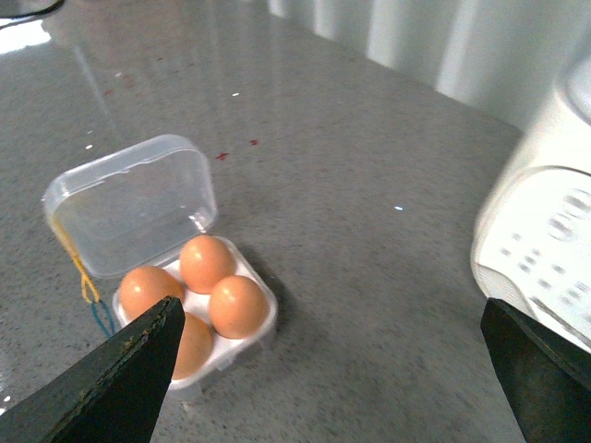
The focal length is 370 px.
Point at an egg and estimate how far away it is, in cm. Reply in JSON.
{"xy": [238, 306], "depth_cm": 24.7}
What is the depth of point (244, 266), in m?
0.294
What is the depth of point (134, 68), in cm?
62.4
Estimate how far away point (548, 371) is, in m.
0.077
